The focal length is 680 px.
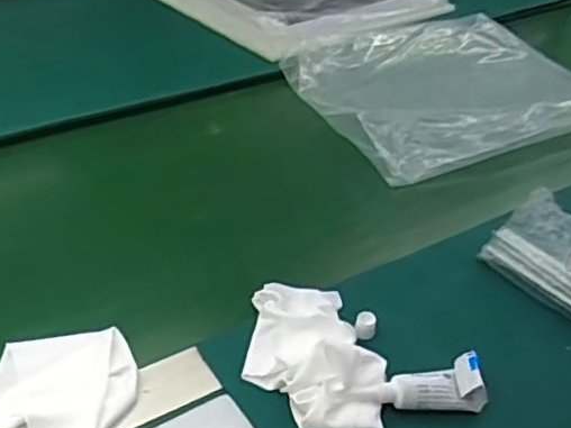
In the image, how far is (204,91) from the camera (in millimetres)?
926

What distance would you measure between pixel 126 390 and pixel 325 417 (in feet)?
0.482

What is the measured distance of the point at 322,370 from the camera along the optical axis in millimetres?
492

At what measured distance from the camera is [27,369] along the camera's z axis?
515mm

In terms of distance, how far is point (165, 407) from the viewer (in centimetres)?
49.2

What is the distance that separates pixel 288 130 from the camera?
82.6 cm

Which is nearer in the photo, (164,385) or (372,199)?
(164,385)

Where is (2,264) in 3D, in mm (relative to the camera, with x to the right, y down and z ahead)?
(-314, 57, 754)

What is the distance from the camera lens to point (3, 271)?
74.9 centimetres

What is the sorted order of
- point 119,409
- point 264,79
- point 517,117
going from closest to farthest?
point 119,409 < point 517,117 < point 264,79

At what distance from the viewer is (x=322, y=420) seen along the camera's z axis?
468 millimetres

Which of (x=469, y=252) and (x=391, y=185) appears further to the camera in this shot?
(x=391, y=185)

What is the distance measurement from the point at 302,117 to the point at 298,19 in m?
0.210

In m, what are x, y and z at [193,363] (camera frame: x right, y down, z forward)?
(-0.071, 0.117, 0.525)

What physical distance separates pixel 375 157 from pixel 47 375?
425 mm

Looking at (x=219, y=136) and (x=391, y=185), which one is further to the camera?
(x=219, y=136)

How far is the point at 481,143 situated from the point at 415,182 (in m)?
0.108

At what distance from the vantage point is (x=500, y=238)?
0.635m

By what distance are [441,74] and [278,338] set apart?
24.51 inches

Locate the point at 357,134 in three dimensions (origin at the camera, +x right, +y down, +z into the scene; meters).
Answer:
(0.083, -0.091, 0.797)

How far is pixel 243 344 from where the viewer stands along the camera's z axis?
0.532m

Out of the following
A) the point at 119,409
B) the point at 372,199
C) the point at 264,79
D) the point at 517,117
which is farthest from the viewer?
the point at 264,79

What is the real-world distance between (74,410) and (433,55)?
0.766 metres
